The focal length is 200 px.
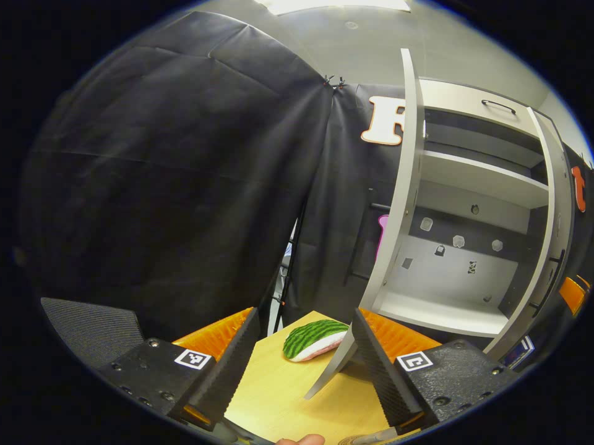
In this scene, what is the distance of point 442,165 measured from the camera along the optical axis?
38.8 cm

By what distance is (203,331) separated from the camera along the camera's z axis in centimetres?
9.1

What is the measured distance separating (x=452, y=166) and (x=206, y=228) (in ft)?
2.12

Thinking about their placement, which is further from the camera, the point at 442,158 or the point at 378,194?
the point at 378,194

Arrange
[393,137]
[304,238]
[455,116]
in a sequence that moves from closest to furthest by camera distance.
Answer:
[455,116] → [393,137] → [304,238]

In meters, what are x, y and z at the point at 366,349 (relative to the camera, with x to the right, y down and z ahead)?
(0.040, 0.085, 0.089)

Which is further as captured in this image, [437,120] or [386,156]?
[386,156]

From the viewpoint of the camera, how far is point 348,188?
65.9cm

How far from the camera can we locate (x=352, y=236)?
65.6cm

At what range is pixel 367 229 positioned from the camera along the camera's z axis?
62.9 centimetres

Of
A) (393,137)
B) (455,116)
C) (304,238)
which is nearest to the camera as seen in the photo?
(455,116)

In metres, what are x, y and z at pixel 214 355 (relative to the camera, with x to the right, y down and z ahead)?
(-0.042, 0.072, 0.069)

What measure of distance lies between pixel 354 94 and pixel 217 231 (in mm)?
718

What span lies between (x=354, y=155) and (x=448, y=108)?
0.38 meters

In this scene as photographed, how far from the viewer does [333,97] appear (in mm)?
636

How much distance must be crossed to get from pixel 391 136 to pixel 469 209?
0.38m

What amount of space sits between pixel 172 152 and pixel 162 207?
0.446 ft

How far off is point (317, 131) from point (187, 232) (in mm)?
566

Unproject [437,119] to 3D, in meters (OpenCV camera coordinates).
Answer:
(0.391, -0.339, 0.384)

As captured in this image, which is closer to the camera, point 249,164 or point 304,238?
point 249,164

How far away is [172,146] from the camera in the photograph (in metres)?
0.33

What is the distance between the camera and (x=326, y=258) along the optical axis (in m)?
0.71

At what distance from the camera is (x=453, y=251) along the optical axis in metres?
0.48
